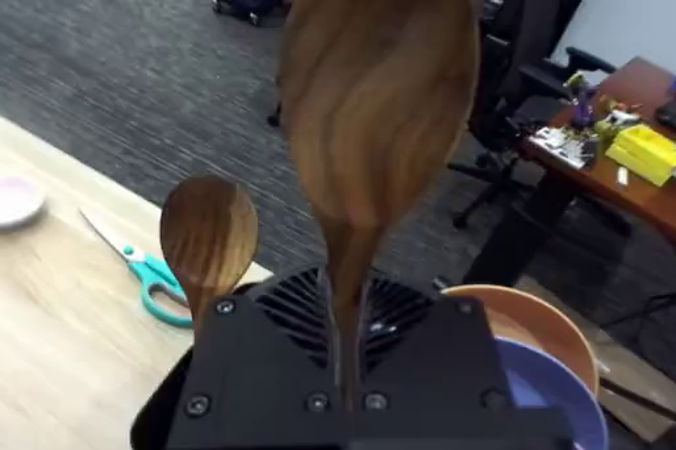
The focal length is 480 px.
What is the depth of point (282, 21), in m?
3.694
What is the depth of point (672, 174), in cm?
142.7
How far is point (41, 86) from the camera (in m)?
2.264
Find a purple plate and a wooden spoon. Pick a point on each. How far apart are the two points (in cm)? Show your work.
Purple plate: at (545, 386), depth ≈ 40.4 cm
Wooden spoon: at (209, 217), depth ≈ 32.9 cm
Difference across the image ≈ 29.6 cm
Depth difference = 40.4 − 32.9 = 7.5 cm
Straight-line distance = √(difference across the image² + depth difference²) = √(29.6² + 7.5²) = 30.5 cm
